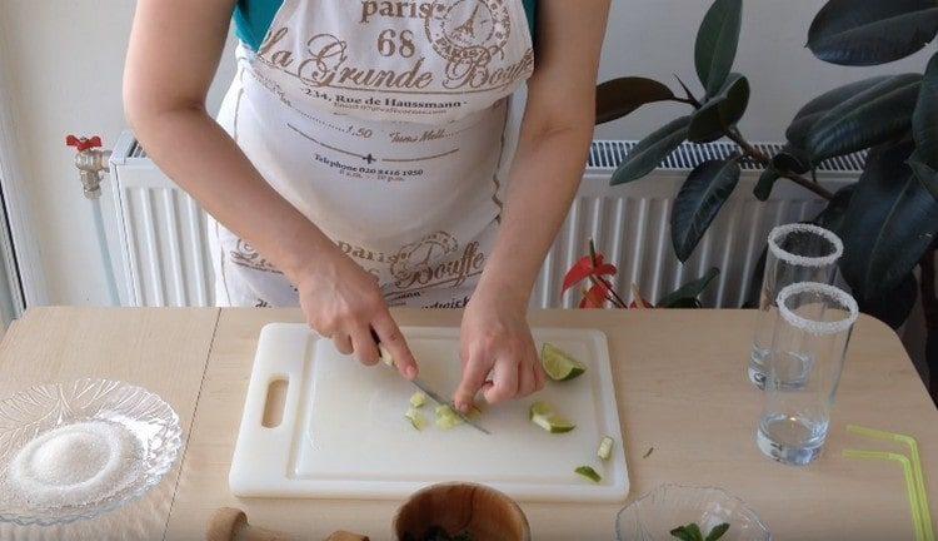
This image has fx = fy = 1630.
the white cutting board size along longest axis: 0.33 m
distant one of the tall glass at (804, 371), the white radiator: the white radiator
grip width for the tall glass at (804, 371): 0.06 m
the tall glass at (804, 371) to the kitchen knife at (427, 387) dist: 0.34 m
distance from camera to the white cutting board: 1.42 m
the white radiator long side: 1.01 m
